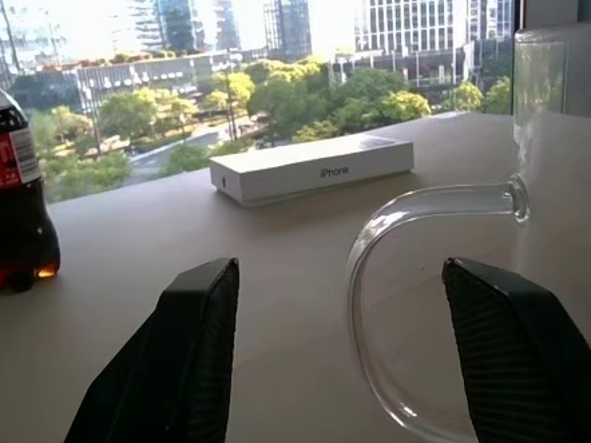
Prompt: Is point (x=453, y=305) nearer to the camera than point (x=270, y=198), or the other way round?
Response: point (x=453, y=305)

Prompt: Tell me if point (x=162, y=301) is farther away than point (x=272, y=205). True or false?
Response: false

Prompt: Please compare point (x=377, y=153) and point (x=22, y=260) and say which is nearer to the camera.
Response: point (x=22, y=260)

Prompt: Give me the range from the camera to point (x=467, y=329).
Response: 8.9 cm

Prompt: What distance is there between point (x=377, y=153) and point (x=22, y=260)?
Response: 30.2 cm

